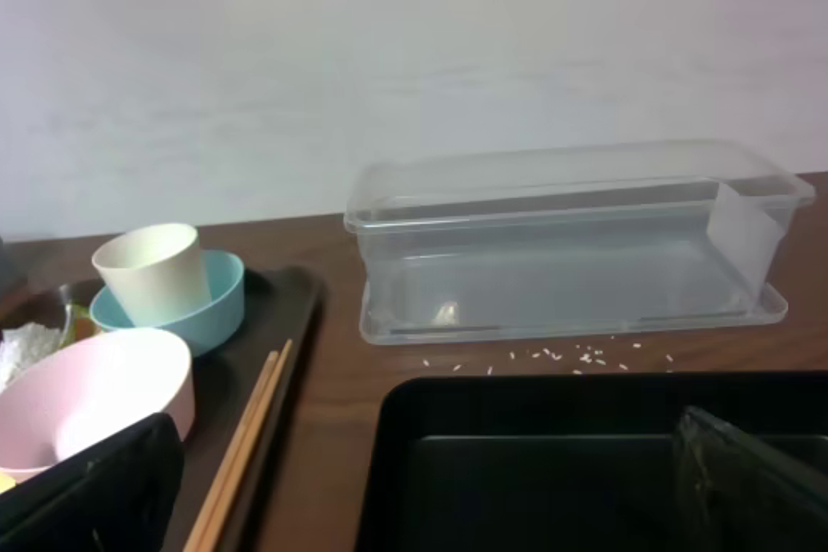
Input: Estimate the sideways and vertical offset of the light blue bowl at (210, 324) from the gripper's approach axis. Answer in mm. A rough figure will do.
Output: left by 160 and down by 123
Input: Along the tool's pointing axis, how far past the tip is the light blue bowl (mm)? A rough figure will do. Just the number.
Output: 259
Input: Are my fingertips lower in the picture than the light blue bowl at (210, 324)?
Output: yes
